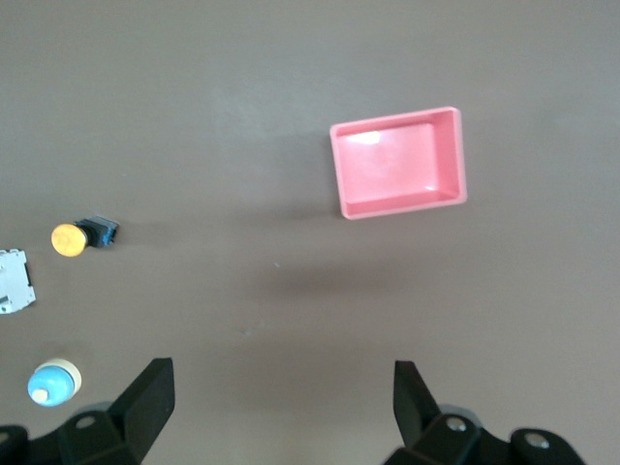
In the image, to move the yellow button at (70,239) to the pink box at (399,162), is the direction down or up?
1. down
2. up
2. up
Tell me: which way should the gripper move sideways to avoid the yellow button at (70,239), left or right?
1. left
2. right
2. right
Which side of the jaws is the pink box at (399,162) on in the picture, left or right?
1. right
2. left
1. right
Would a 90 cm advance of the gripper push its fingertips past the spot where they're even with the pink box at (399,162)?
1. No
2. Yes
2. Yes
